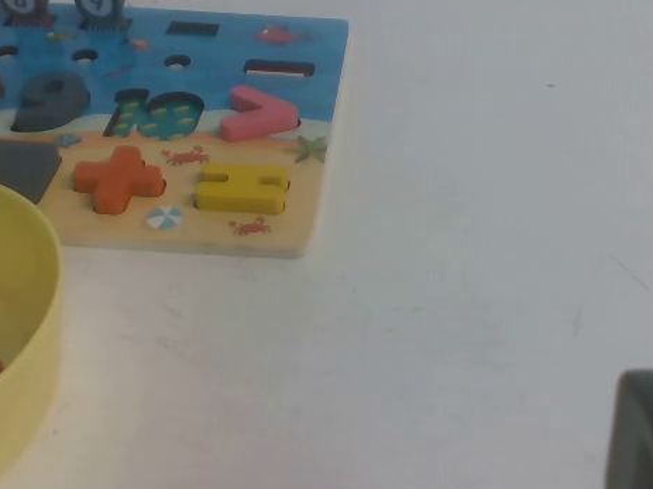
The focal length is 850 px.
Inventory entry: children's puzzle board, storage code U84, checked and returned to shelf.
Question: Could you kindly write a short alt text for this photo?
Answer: A beach-themed puzzle board and a yellow container on a white surface.

Question: Give the depth of the board at (260, 61) relative to the camera. Use centimeters.
Answer: 43.4

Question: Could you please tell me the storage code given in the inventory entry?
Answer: The code is U84.

Question: Give the depth of point (556, 183) relative to the camera. Use centimeters.
Answer: 35.8

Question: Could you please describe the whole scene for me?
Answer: A wooden puzzle board with a blue sea and sandy beach design lies on a white surface, holding chunky pieces in colours such as red, pink and yellow. Part of a yellow round container is visible at the left edge. A dark grey shape, probably part of the gripper, pokes in at the lower right.

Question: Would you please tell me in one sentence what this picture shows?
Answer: It shows a colourful, beach-themed children's puzzle on a white surface, with part of a yellow container beside it.

Question: what is distance of point (157, 114) to the camera
Use centimeters.
Answer: 39.9

Question: What is the direct line distance between point (79, 192) and the board at (260, 61) (centimeters)?
Answer: 12.2

